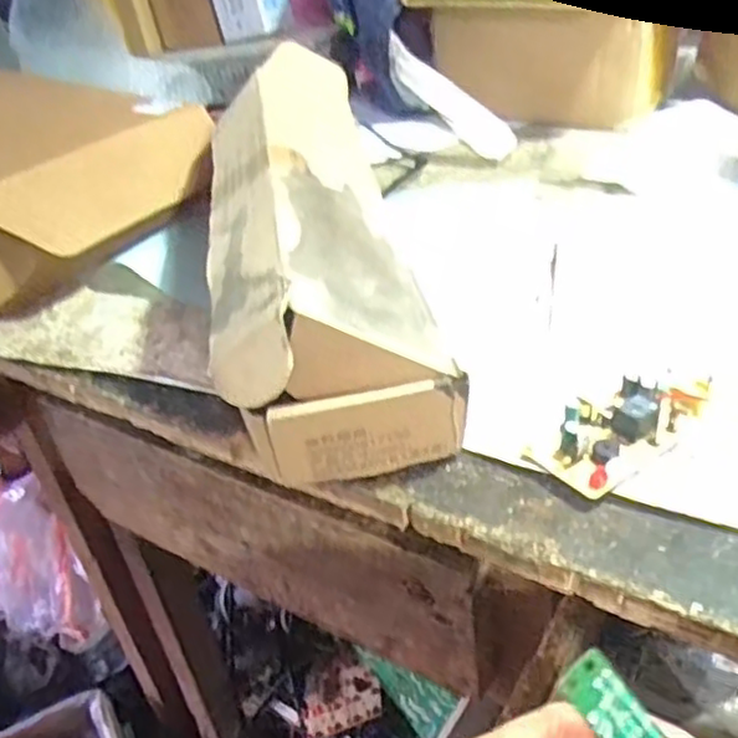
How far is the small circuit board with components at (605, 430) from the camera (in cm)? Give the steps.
Endpoints: (557, 480), (708, 377)
Real size ~ 9.4 cm
Size in the image = sqrt((708 - 557)**2 + (480 - 377)**2) = 183 px
Focal length ~ 770 px
Distance = focal length * real size / size in the image = 770 * 9.4 / 183 = 39.6 cm
